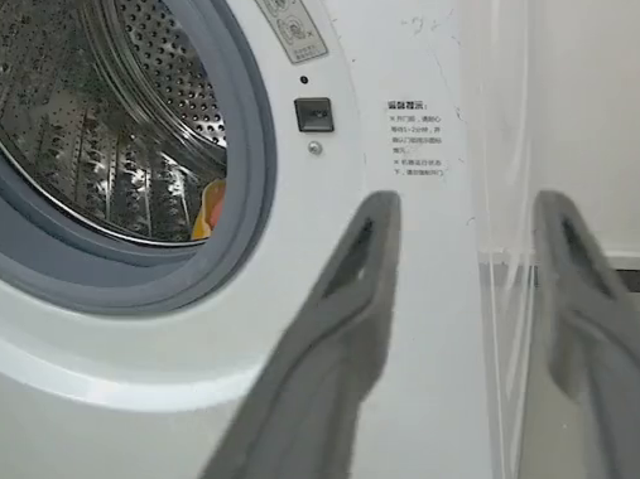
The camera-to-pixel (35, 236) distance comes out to 0.606 m.
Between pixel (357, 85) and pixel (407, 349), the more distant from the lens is pixel (407, 349).
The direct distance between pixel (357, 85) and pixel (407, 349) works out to 0.189 m.
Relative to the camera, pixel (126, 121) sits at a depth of 0.887 m.
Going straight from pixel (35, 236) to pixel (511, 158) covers 0.432 m.
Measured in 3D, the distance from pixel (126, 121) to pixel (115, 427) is 0.439 m.
